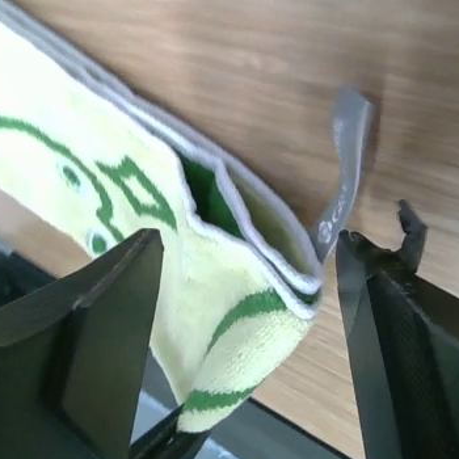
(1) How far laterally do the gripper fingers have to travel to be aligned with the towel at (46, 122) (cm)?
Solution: left: 9.5 cm
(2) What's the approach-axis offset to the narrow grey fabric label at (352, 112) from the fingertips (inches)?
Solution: about 0.9 in
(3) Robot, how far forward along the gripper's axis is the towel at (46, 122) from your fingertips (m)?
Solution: about 0.089 m
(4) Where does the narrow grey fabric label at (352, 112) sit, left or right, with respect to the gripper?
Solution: right
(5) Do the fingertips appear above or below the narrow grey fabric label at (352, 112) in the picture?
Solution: below
